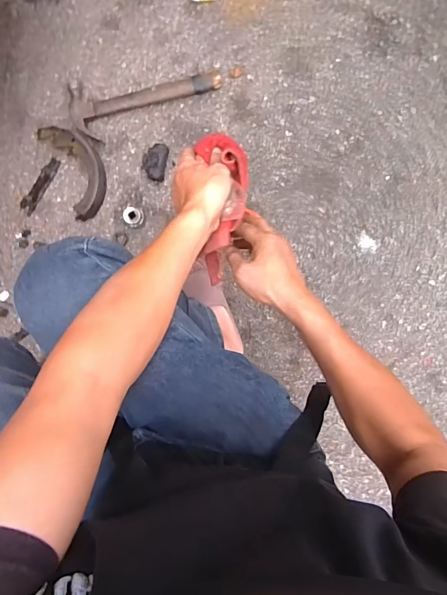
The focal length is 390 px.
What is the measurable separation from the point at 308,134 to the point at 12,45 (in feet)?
2.112

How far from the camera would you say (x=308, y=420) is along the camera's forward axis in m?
0.502

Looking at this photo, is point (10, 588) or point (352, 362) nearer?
point (10, 588)

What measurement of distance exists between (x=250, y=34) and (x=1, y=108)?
1.788ft

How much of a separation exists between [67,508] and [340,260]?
69.7 centimetres

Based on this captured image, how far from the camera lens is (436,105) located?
0.811 meters

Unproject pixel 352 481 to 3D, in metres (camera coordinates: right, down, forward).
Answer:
(0.275, 0.393, 0.821)

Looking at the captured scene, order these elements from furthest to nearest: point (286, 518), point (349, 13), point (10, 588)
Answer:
point (349, 13) → point (286, 518) → point (10, 588)

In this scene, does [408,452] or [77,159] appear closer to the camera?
[408,452]

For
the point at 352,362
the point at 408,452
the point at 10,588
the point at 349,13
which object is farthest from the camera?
the point at 349,13

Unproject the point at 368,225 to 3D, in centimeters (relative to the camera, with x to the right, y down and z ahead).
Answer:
(30.0, -14.8, 81.8)

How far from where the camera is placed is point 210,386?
435 mm

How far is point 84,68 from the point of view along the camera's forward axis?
0.837m

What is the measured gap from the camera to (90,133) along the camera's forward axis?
83.1cm

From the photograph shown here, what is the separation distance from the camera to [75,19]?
0.833 m

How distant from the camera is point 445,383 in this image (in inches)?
31.91

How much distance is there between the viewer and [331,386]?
45.8 centimetres

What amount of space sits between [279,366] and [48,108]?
73.4 cm

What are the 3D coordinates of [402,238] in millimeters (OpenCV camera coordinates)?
(369, -121, 812)

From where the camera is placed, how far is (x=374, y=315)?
0.820 m

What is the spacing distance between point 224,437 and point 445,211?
67.6 cm

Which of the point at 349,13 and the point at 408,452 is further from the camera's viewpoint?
the point at 349,13

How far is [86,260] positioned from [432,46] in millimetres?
828
